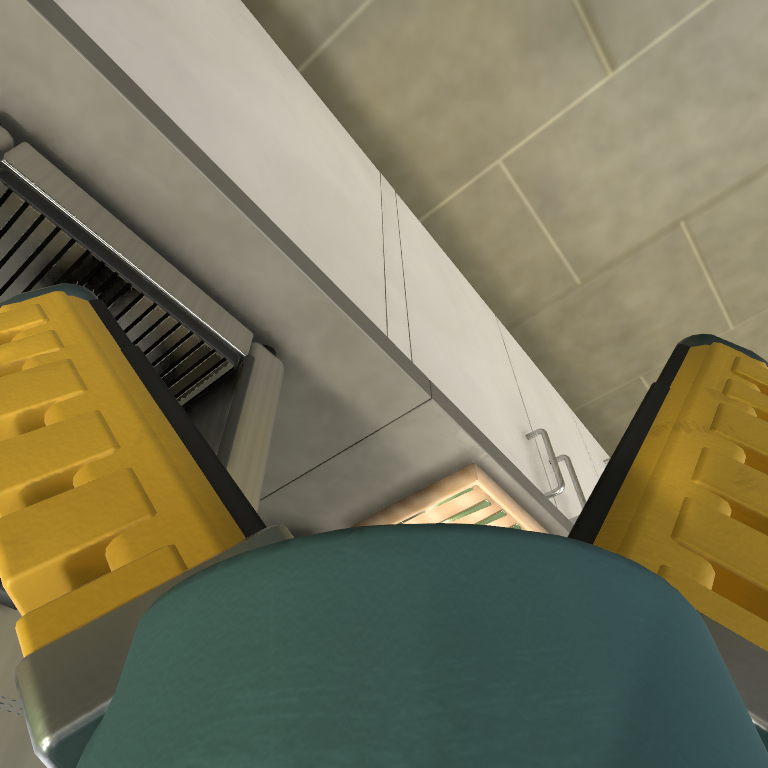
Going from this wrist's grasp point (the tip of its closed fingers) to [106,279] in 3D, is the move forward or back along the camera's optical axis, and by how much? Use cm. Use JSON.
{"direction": "forward", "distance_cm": 37.9}

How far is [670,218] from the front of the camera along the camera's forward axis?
4.803 ft

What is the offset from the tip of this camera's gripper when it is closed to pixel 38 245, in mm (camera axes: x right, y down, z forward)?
(-302, -117, 357)

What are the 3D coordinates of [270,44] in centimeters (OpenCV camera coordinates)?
(-22.0, -65.7, 106.1)

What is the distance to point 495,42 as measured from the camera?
3.923ft

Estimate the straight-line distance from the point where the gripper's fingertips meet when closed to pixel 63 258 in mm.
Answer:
476

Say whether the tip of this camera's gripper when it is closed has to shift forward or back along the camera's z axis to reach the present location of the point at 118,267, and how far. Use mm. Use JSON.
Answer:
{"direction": "forward", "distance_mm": 380}

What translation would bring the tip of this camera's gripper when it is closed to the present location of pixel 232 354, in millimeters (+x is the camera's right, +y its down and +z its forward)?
(-159, -28, 451)

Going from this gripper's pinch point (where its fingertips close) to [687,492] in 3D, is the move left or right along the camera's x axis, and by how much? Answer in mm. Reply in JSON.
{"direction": "right", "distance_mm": 40}

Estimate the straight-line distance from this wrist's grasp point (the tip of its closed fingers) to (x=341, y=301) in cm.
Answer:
52.3

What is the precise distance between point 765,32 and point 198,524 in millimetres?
1617

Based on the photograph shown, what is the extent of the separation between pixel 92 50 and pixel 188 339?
10.21 inches

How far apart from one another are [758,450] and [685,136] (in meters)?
1.542

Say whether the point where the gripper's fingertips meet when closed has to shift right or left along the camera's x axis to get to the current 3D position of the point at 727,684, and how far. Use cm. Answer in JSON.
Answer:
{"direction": "right", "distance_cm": 2.8}

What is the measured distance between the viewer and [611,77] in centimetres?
124.4

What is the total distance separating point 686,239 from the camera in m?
1.504

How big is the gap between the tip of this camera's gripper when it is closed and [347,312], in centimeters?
51.8

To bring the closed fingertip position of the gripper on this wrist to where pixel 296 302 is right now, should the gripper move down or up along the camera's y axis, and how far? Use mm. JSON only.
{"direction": "up", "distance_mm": 88}

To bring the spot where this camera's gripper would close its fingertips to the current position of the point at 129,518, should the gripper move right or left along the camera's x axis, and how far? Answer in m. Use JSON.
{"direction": "left", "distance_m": 0.031}

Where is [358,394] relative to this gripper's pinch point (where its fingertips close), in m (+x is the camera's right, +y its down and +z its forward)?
(-0.035, 0.017, 0.583)
